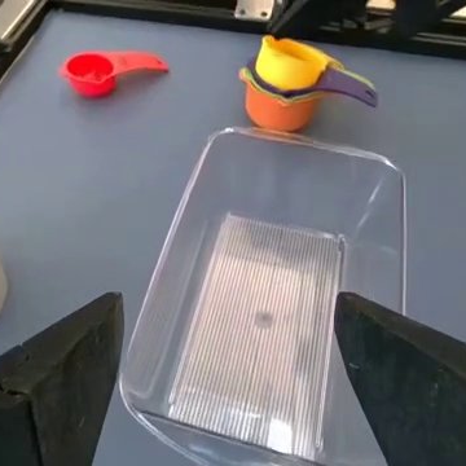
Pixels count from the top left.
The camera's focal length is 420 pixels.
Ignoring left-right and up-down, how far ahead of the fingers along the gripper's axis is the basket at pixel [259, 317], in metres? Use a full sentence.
The along-axis distance from the fingertips to the basket at pixel [259, 317] works out to 0.214m.
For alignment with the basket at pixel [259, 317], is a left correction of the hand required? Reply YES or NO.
NO
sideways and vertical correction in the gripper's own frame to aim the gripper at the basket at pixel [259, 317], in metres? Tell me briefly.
Move the gripper 0.045m to the right and 0.129m down.
